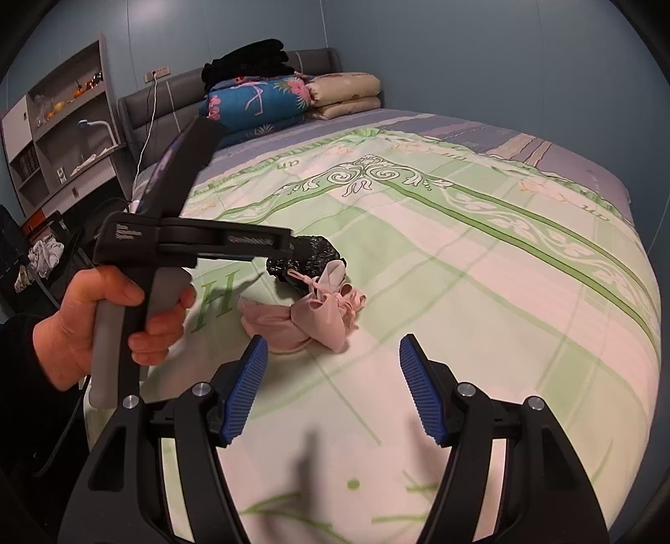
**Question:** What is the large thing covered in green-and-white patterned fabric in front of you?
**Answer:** It is a bed.

**Question:** Estimate the distance that separates the headboard at (168, 96) and the spot at (310, 317). Roughly is fine.
**Answer:** 194 centimetres

**Question:** Estimate how far from the lens the bed at (523, 293) is. Roughly is fine.
**Answer:** 21 centimetres

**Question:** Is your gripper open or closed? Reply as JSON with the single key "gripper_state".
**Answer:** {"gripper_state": "open"}

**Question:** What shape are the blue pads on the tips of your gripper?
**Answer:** They are roughly rectangular, with slanted top ends.

